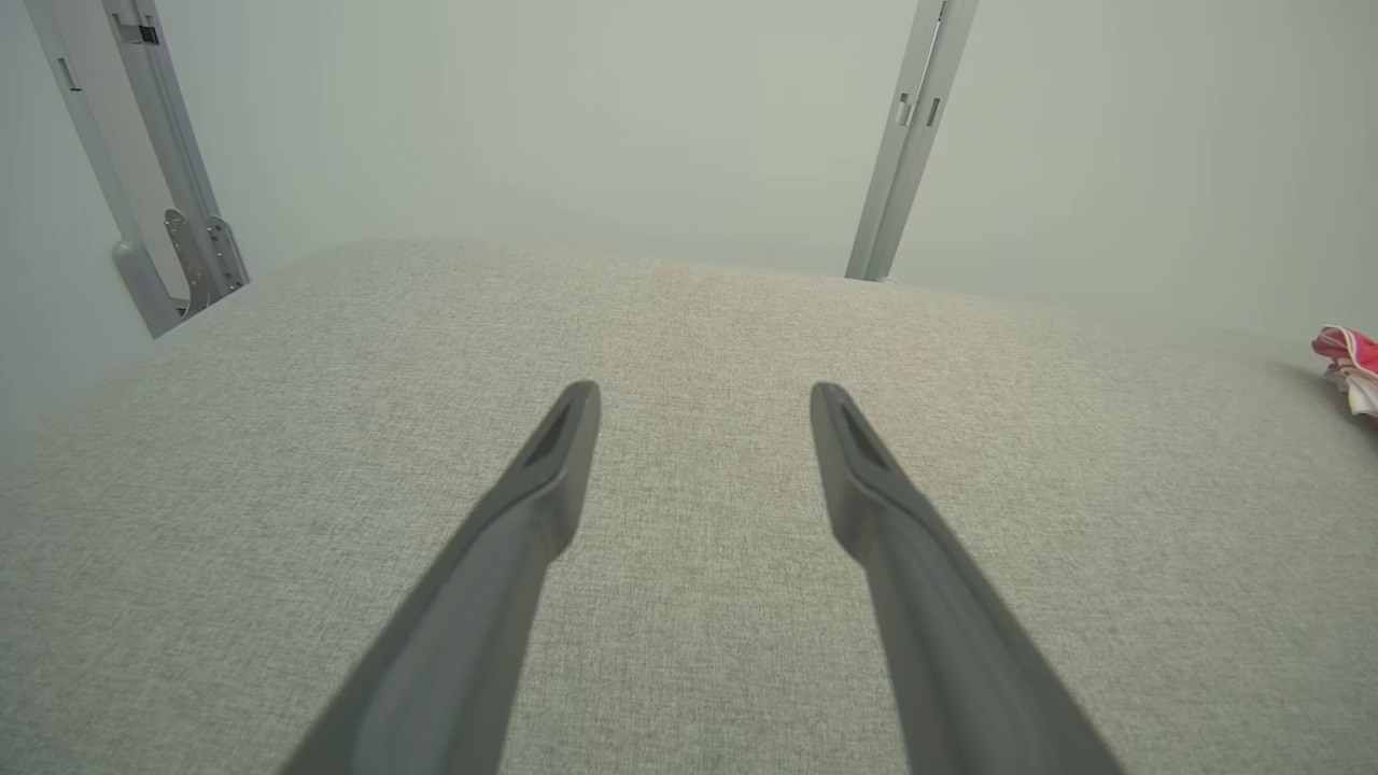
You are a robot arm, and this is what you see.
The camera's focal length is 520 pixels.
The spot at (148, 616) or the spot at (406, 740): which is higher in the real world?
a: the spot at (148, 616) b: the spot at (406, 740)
b
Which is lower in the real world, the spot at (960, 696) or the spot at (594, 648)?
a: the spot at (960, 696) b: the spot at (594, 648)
b
